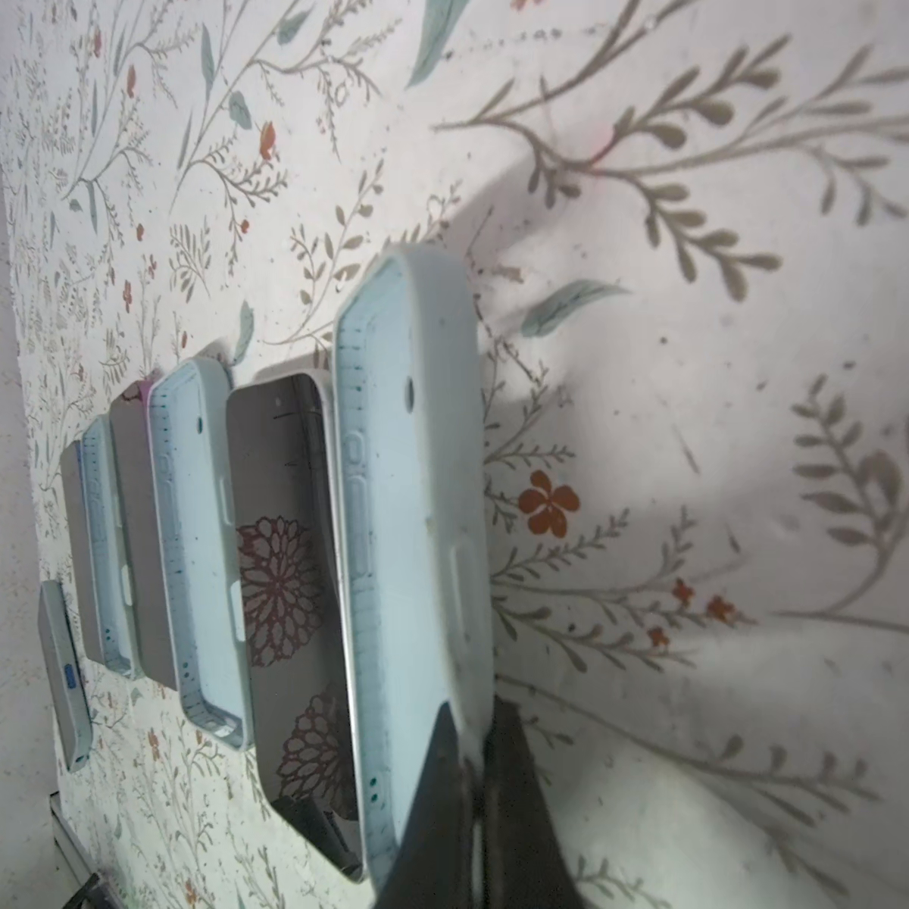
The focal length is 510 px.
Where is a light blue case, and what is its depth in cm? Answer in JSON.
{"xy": [189, 395], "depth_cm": 22.1}
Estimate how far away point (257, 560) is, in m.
0.171
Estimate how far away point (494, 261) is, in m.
0.116
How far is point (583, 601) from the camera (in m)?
0.105
